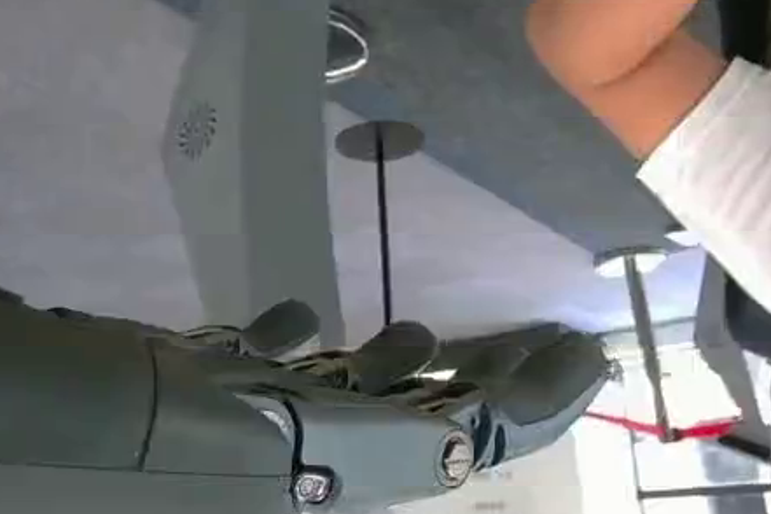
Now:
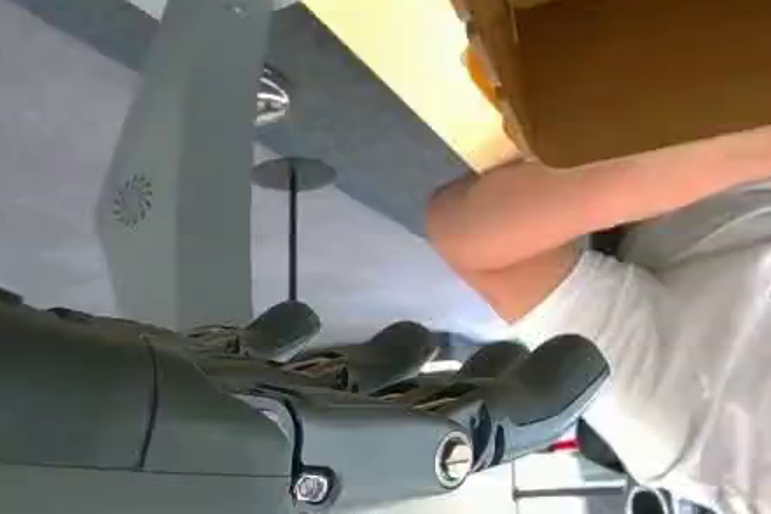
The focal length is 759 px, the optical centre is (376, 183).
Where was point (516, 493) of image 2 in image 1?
[640, 493]
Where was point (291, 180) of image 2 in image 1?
[377, 149]
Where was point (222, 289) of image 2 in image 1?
[297, 222]
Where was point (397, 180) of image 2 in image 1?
[490, 143]
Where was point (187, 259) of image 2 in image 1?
[256, 187]
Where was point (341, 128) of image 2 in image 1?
[426, 82]
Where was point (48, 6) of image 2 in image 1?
out of view
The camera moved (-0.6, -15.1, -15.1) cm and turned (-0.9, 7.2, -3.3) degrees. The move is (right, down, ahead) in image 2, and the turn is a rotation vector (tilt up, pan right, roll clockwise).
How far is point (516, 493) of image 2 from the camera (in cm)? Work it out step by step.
Same point in image 1: (640, 493)
Lens distortion: small
Corrected for the turn = (640, 493) rotated by (0.9, -7.2, 3.3) degrees = (519, 481)
Disparity in y = 481 - 493 = -12 px
Pixels from centre = 481 - 183 = 298 px
Depth = (focal length * move down - pixels from centre * move ahead) / disparity = (759 * (-15.1) - 298 * (-15.1)) / (-12) = (-11460.9 - (-4499.8)) / (-12) = -6961.1 / (-12) = 580.1 cm
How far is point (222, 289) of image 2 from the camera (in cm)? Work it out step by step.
Same point in image 1: (297, 222)
Lens distortion: small
Corrected for the turn = (297, 222) rotated by (0.9, -7.2, 3.3) degrees = (197, 203)
Disparity in y = 203 - 289 = -86 px
Pixels from centre = 203 - 183 = 20 px
Depth = (focal length * move down - pixels from centre * move ahead) / disparity = (759 * (-15.1) - 20 * (-15.1)) / (-86) = (-11460.9 - (-302)) / (-86) = -11158.9 / (-86) = 129.8 cm
